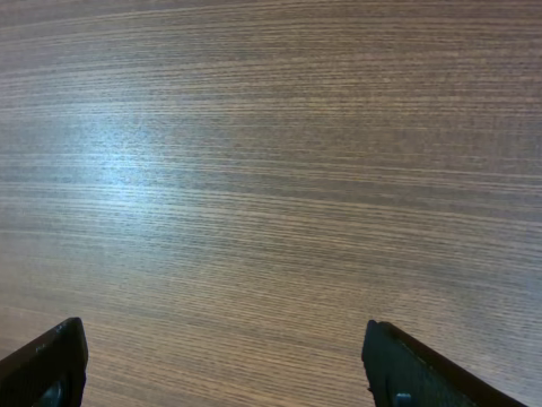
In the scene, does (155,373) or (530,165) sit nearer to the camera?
(530,165)

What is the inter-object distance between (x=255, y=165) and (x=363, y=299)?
0.370 ft

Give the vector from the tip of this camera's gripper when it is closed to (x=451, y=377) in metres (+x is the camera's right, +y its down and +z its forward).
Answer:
(0.041, -0.004, -0.027)

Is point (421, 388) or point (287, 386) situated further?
point (287, 386)

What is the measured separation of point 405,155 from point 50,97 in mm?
278

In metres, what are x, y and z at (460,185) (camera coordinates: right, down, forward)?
(0.112, -0.011, 0.231)

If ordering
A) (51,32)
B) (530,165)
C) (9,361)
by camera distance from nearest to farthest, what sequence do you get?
1. (9,361)
2. (530,165)
3. (51,32)

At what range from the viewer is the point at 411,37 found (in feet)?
0.767

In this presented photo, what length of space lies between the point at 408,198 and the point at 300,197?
6.6 centimetres

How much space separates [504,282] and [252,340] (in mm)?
161

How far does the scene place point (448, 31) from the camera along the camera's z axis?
230mm

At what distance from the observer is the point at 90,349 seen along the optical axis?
28.5 centimetres

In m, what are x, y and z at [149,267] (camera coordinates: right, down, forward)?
(-0.093, 0.049, 0.273)

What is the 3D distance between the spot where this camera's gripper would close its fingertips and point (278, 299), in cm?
16.3

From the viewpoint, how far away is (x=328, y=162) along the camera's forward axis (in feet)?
0.805

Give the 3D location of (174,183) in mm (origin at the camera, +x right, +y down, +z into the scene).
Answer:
(-72, -15, 267)

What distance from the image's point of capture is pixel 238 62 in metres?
0.255

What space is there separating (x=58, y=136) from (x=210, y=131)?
135 mm

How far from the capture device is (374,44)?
238 millimetres

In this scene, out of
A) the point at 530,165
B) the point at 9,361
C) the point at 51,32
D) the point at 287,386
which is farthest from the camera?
the point at 51,32

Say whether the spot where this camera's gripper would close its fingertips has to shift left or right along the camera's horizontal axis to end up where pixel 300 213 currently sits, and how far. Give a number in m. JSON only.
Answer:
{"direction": "right", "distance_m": 0.029}

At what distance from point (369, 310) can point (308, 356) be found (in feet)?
0.171

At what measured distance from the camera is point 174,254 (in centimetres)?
26.8

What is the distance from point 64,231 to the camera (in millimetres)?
288

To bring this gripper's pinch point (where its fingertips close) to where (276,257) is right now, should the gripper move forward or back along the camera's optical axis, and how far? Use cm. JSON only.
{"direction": "forward", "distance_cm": 15.9}

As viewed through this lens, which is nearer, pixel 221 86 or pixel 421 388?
pixel 421 388

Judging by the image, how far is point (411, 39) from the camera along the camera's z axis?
0.234m
